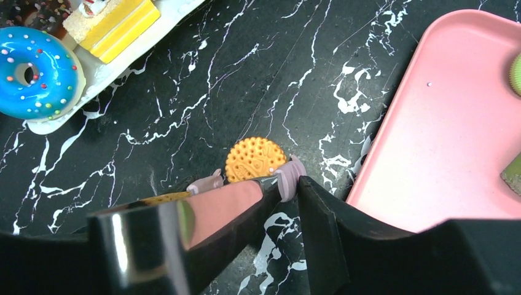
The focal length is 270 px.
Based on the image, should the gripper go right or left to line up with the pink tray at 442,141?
right
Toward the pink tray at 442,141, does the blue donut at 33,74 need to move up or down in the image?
down
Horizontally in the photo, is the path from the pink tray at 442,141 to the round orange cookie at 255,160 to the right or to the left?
left
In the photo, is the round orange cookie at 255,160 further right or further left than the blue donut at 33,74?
right
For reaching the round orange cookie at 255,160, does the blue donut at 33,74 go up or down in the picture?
down
